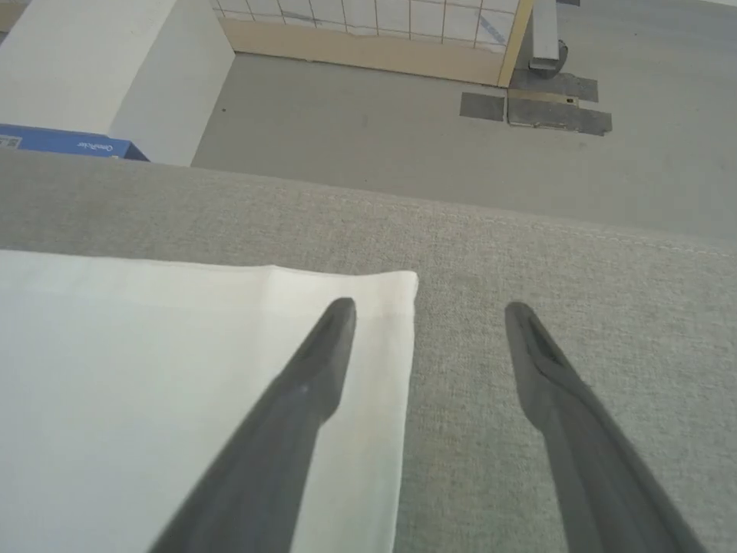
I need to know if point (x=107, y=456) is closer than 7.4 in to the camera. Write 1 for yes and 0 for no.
1
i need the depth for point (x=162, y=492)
Approximately 12.1 cm.
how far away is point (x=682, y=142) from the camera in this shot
That's 51.1 cm.
